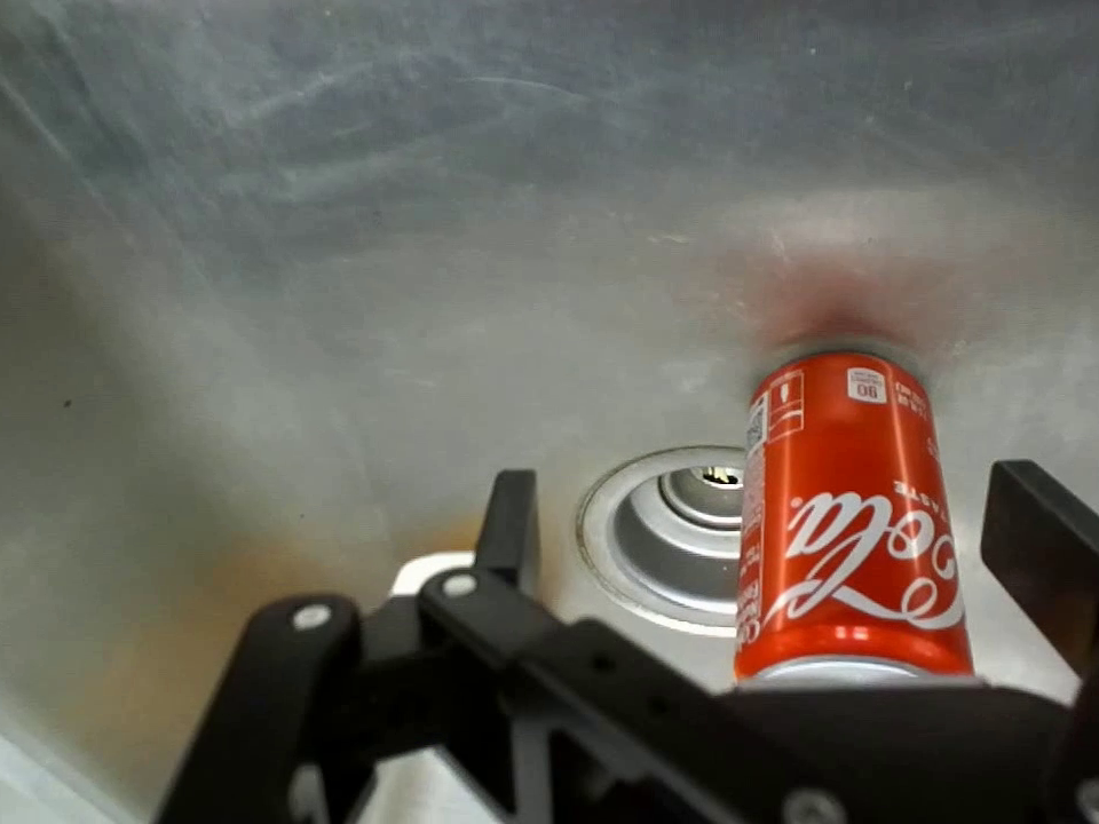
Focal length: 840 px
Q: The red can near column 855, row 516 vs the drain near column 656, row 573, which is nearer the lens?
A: red can
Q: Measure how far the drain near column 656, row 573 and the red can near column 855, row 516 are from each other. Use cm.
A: 17.2
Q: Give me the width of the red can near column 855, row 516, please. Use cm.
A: 5.4
